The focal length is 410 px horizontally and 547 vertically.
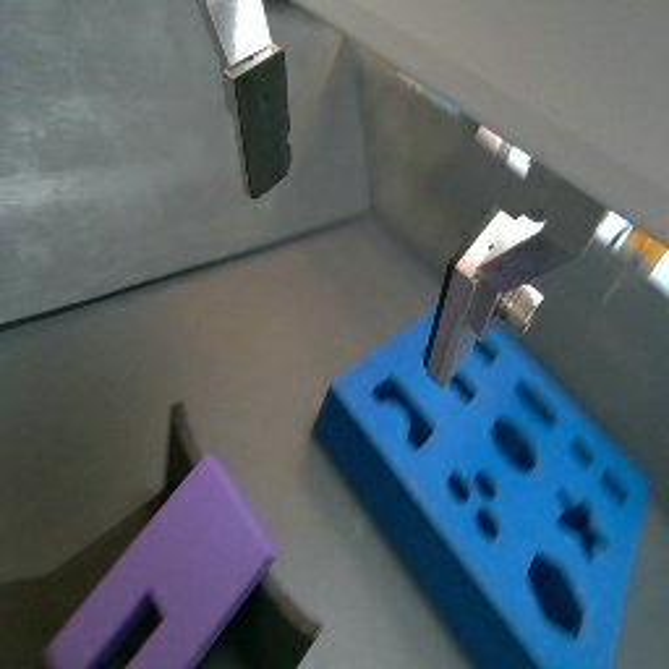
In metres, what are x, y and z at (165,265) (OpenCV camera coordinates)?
(-0.153, -0.049, 0.385)

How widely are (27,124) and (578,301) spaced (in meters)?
0.561

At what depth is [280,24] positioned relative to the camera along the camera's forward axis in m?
0.503

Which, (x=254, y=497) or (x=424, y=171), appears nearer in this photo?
(x=254, y=497)

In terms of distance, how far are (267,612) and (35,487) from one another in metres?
0.160

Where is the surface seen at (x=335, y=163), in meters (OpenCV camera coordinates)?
(0.012, -0.178, 0.564)

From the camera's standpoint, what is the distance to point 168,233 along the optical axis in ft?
1.274

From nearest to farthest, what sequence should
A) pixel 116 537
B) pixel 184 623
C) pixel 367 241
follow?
pixel 184 623
pixel 116 537
pixel 367 241

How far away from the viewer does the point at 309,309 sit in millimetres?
440

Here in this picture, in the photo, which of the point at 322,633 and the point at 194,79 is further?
the point at 194,79

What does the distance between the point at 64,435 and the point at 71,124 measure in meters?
0.195

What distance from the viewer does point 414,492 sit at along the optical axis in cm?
28.7

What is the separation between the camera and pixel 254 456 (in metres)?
0.318

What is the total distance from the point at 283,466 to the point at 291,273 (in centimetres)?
19.5

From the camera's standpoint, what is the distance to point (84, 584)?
225 millimetres

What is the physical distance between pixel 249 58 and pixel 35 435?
0.244m

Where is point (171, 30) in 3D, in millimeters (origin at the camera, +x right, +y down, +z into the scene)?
(-154, -226, 401)

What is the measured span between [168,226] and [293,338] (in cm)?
14.5

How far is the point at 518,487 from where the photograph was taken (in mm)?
325

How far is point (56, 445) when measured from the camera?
269 mm

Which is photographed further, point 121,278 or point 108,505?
point 121,278

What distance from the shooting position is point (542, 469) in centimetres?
34.7

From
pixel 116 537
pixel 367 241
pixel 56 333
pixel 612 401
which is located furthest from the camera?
pixel 367 241
